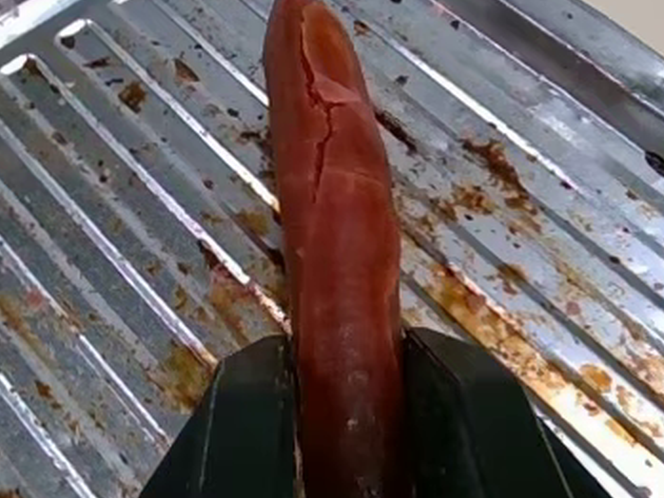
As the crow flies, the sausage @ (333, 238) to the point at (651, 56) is 3 inches.
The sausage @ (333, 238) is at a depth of 4 inches.
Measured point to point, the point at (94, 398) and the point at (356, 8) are 4 inches apart.
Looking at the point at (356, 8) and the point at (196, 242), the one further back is the point at (356, 8).
